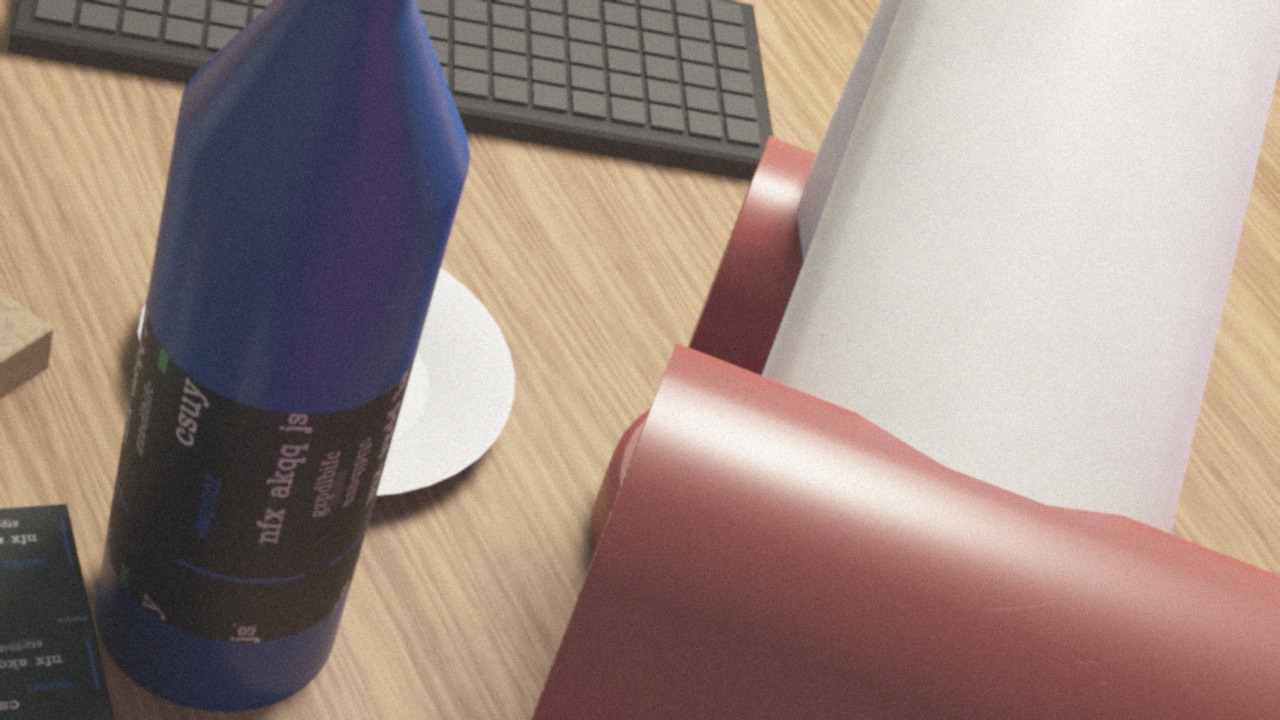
Q: Which of these two is further from the camera: pixel x=731, y=25, pixel x=169, y=663?
A: pixel x=731, y=25
Q: Would you say pixel x=172, y=585 lies more than 40 centimeters from where the camera is? (Y/N)
A: Y
Q: How far does pixel x=421, y=386 lie from the point of view of this shot? [cm]
A: approximately 97.0 centimeters
Q: Between pixel x=731, y=25 and pixel x=742, y=603, what's the distance? [cm]
A: approximately 85.7 centimeters
Q: Would pixel x=742, y=603 be more than 26 centimeters from the camera in this shot? (Y/N)
A: Y
